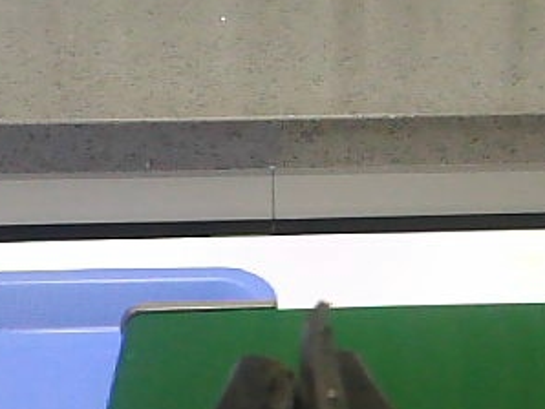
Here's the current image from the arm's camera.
Q1. Is the distance from the camera to pixel (481, 335) smaller than the distance from the camera to pixel (222, 220)?
A1. Yes.

Q2. Estimate how far pixel (507, 340) lies from pixel (454, 128) in the physical scene. Report lengths in millimeters.
A2. 198

Q3. In this picture, how far from the camera is pixel (454, 128)? Report lengths in millimeters.
A3. 594

